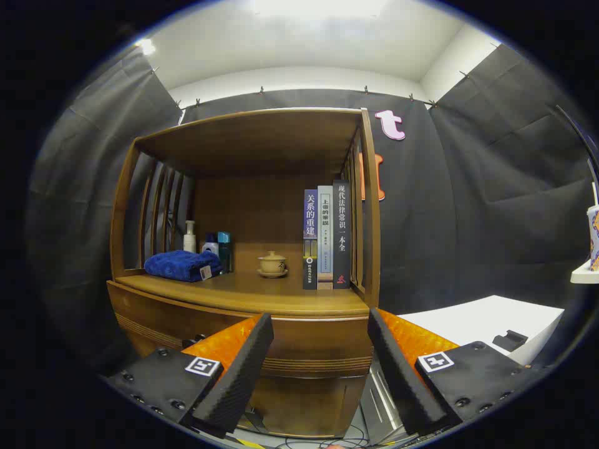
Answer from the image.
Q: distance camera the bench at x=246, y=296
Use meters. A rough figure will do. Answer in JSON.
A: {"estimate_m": 0.36}
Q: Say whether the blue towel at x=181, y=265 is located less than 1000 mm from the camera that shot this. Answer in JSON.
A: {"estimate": true}
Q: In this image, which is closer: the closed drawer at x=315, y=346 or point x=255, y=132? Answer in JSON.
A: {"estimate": "closed drawer at x=315, y=346"}
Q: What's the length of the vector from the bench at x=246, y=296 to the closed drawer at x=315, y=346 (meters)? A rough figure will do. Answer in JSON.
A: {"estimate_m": 0.17}
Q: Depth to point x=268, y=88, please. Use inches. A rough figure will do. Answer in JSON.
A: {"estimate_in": 49}
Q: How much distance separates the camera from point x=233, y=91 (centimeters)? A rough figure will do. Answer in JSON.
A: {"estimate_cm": 128}
